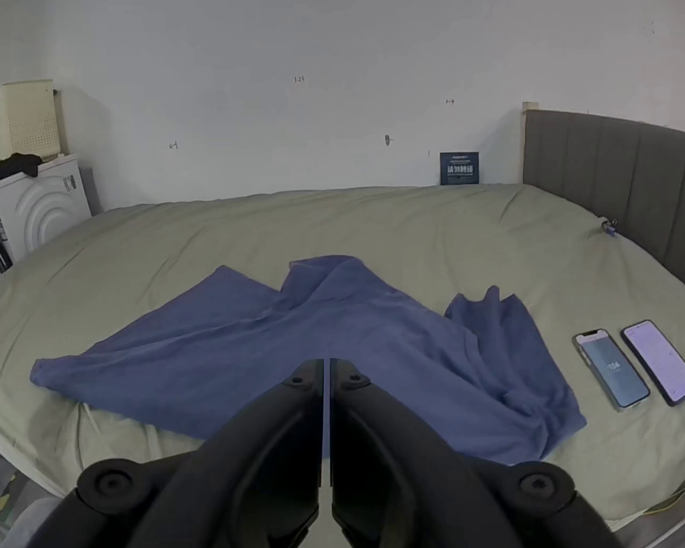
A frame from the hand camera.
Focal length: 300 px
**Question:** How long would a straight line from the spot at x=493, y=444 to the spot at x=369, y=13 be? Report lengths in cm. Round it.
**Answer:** 133 centimetres

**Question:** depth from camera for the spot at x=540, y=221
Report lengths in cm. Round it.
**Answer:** 67 centimetres

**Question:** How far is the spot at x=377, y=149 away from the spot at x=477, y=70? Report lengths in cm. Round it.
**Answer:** 55 centimetres

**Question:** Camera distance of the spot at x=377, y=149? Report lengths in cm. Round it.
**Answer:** 116 centimetres

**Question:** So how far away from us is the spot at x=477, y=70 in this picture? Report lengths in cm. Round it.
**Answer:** 96 centimetres

